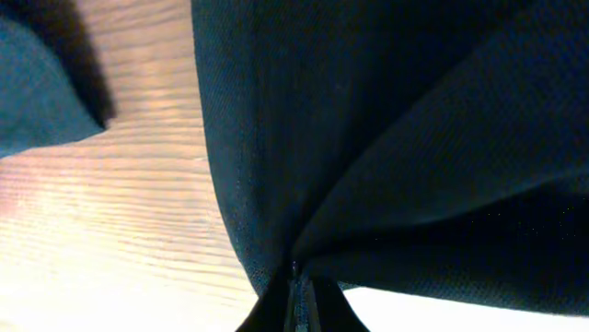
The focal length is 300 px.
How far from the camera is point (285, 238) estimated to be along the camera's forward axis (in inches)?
4.03

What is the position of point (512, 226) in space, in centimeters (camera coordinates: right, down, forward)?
(5.8, 1.6, 8.0)

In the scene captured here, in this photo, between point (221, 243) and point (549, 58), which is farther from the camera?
point (221, 243)

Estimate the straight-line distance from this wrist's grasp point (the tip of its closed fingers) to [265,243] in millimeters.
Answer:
17

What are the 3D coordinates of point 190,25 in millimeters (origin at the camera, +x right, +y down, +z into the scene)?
(-31, -41, 86)

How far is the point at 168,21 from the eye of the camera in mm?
87

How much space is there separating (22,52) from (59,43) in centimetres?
1.2

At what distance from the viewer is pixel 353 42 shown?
0.07 m

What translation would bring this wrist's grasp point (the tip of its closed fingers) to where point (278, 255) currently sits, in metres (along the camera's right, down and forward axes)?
(-0.006, -0.002, 0.010)

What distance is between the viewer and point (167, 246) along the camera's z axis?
0.14 m

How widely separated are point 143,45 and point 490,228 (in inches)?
4.59

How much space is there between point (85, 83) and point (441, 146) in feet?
0.40

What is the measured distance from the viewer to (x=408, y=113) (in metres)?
0.08

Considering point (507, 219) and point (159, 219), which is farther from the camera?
point (159, 219)

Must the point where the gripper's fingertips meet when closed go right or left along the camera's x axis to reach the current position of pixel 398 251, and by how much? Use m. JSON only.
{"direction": "right", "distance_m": 0.032}

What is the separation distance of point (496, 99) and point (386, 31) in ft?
0.10

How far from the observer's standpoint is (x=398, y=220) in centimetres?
8.8

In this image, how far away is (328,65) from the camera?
77 mm

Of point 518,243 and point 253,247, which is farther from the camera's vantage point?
point 253,247

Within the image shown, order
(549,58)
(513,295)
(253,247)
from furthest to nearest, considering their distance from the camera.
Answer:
(253,247), (513,295), (549,58)

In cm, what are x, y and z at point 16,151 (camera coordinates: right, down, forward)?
(-11.4, -0.6, 12.0)

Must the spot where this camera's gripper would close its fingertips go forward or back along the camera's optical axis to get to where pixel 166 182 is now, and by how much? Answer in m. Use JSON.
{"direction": "forward", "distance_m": 0.023}

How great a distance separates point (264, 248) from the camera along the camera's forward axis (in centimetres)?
10.8

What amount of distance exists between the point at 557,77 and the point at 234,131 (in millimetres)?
83

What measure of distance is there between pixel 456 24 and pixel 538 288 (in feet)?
0.24

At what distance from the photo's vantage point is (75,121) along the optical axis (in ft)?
0.33

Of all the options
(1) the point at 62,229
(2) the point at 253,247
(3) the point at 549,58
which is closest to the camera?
(3) the point at 549,58
